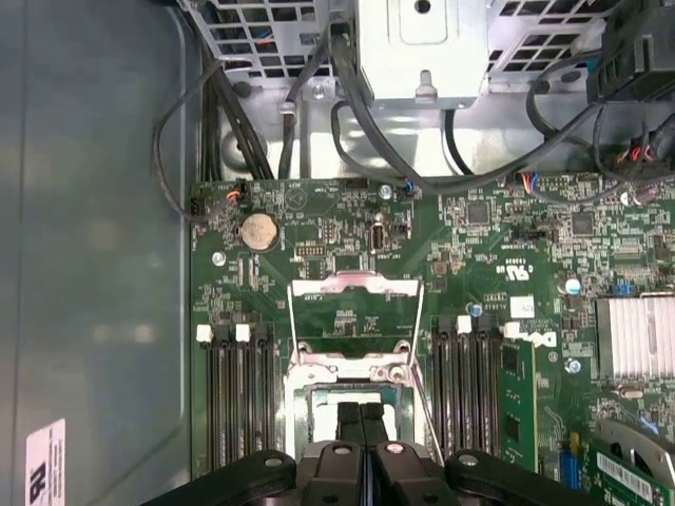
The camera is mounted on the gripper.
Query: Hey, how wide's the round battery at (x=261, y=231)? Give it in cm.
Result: around 2.1 cm
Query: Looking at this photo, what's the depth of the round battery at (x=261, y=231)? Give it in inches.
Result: around 9.1 in
